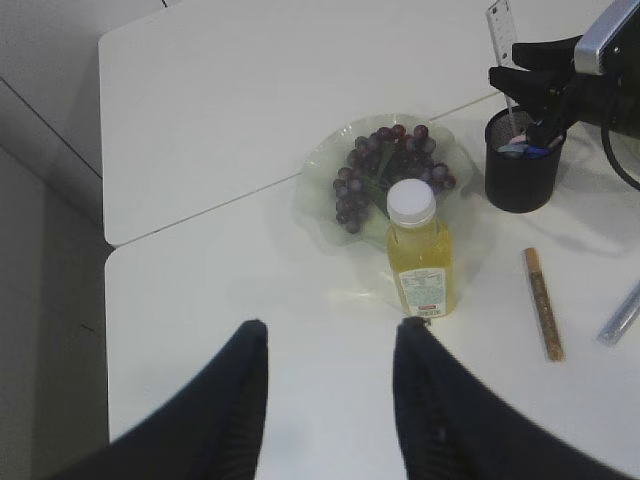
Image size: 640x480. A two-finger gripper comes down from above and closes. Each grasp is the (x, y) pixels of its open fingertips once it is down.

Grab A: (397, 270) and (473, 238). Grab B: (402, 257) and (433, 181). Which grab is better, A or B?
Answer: B

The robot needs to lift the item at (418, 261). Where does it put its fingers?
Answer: [[374, 228], [456, 212]]

